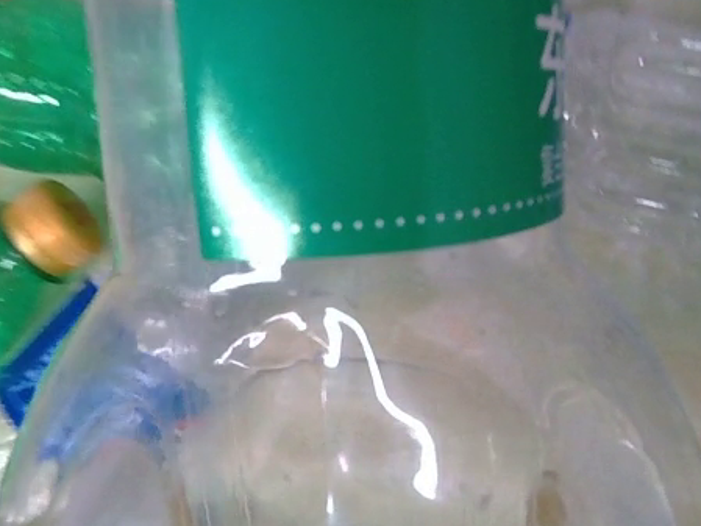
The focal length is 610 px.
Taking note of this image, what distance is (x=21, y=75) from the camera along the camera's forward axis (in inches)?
6.96

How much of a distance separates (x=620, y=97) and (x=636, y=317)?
3.09 inches

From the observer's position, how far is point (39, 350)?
0.172m

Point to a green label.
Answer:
(366, 108)

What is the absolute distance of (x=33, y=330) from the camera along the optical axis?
19.9 centimetres

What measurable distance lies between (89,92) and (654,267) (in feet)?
0.627

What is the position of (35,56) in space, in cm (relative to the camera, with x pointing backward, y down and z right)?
(-17.7, -6.0, -9.2)

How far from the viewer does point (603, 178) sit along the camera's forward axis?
214mm

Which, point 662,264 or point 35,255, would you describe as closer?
point 35,255

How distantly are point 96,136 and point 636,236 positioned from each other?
180mm

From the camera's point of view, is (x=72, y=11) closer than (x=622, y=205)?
Yes

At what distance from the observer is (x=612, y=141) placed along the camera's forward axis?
0.215 metres

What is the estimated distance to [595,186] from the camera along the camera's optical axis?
214 millimetres

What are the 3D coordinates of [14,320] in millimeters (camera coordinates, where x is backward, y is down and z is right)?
(-194, 19, -108)

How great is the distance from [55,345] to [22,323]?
0.112 feet

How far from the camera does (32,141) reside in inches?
7.26

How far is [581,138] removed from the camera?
0.216 metres
